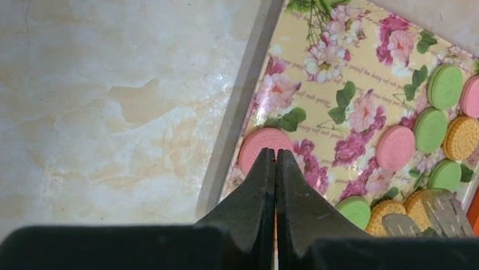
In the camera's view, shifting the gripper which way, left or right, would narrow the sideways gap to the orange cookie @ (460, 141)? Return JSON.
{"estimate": "right"}
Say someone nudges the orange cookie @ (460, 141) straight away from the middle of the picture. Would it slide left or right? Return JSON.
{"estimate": "right"}
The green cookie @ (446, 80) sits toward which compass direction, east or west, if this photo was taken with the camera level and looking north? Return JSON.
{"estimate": "east"}
